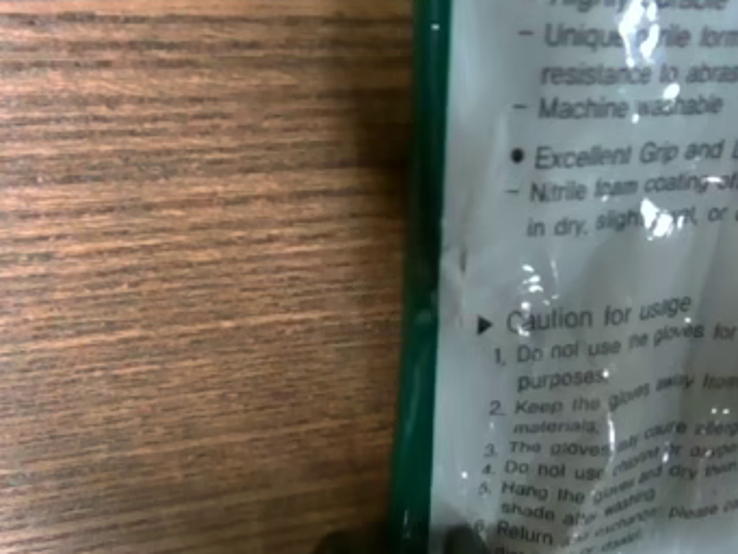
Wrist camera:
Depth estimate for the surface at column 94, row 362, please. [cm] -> That's 7.9 centimeters.
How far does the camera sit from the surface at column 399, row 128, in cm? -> I'd estimate 8.0 centimeters.
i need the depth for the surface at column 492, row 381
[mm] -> Around 85 millimeters.
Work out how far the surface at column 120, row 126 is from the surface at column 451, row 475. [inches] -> roughly 2.2 inches
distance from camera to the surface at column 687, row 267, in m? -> Estimated at 0.086 meters.
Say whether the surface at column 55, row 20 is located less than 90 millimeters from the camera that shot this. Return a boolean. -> True
